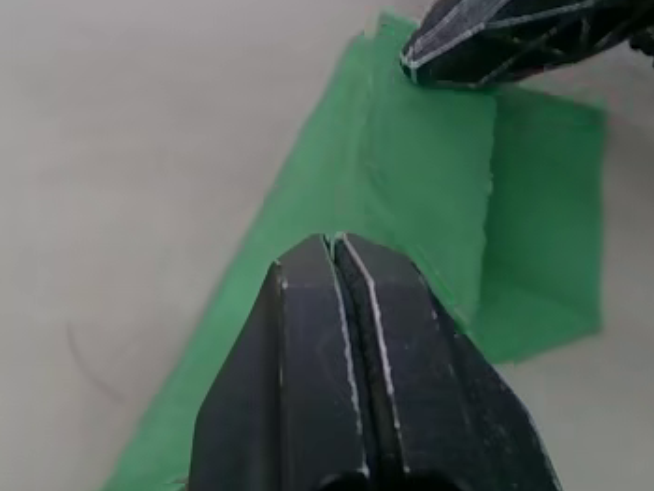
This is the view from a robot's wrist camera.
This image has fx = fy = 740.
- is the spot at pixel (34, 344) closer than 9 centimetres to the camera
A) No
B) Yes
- A
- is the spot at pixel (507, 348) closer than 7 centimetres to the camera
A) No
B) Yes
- A
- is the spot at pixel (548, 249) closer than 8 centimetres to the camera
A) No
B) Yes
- A
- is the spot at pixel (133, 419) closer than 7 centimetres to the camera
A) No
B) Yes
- A
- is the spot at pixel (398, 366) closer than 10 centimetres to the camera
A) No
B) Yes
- B
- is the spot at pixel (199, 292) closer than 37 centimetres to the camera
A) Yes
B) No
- A
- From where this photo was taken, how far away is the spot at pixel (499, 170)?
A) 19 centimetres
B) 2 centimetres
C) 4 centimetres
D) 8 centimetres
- A
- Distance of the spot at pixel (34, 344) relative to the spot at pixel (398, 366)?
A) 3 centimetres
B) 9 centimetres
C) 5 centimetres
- B
